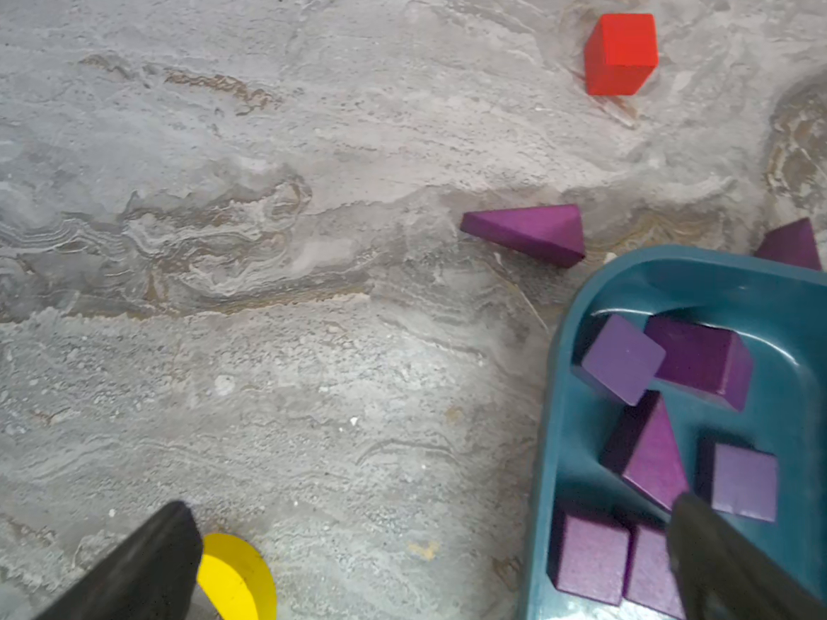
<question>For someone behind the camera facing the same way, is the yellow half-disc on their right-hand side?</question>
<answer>no</answer>
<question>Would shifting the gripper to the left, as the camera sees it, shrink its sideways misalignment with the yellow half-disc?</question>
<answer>yes</answer>
